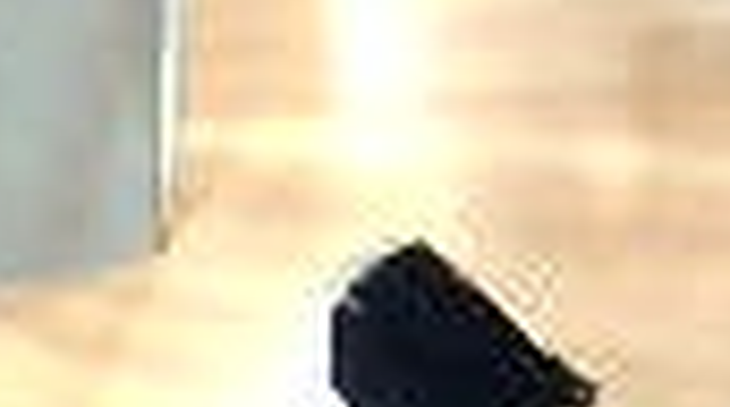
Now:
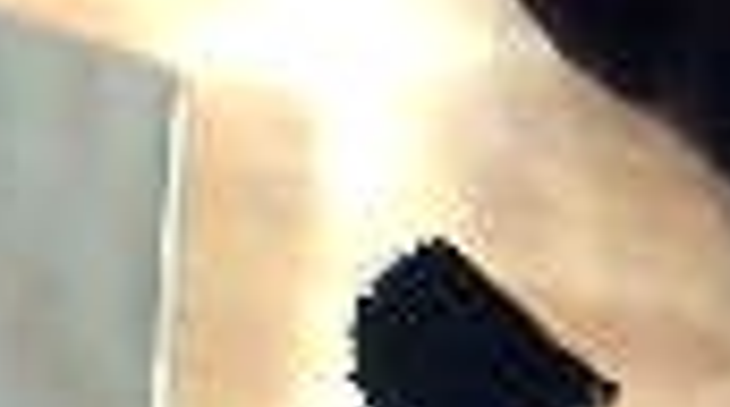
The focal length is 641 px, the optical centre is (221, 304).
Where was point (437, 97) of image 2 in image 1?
out of view
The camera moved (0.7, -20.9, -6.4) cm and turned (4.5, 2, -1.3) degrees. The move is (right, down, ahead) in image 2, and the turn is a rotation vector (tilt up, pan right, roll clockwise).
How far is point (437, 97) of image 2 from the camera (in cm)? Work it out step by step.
Same point in image 1: out of view, so can't triangulate
Depth by eye ≈ 21.3 cm
